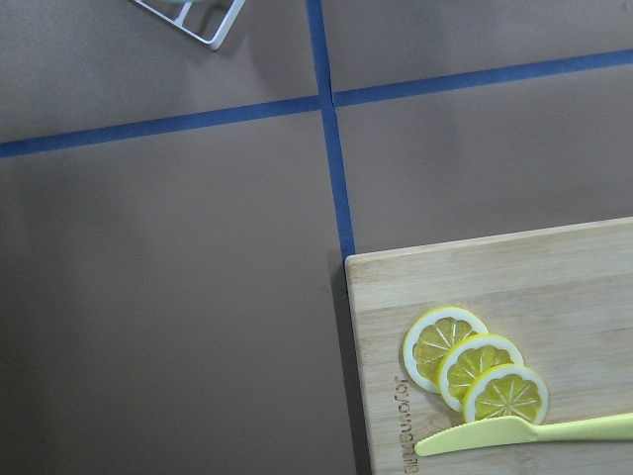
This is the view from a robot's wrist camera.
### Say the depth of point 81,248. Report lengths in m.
Roughly 0.320 m from the viewpoint.

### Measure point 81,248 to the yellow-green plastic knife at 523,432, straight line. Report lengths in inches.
Around 12.9 in.

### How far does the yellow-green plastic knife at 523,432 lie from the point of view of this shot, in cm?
It's about 30.8 cm away.

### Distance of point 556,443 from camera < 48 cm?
Yes

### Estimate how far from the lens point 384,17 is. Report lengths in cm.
Looks like 30.7 cm.

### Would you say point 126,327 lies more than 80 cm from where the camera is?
No

